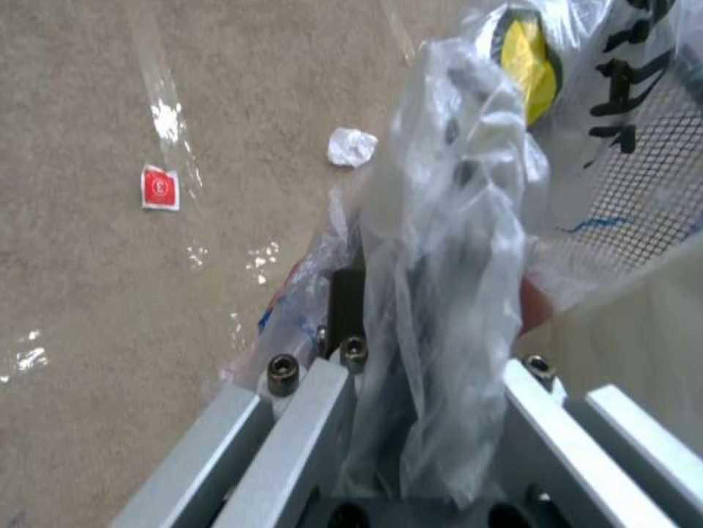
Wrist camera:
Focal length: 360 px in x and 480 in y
measured distance the red square wrapper at 159,188 to the white tissue at 352,147:
32 cm
camera-to-white tissue at 352,147 distance:
65 cm
the surface at 113,323 depth from viewpoint:
43 cm
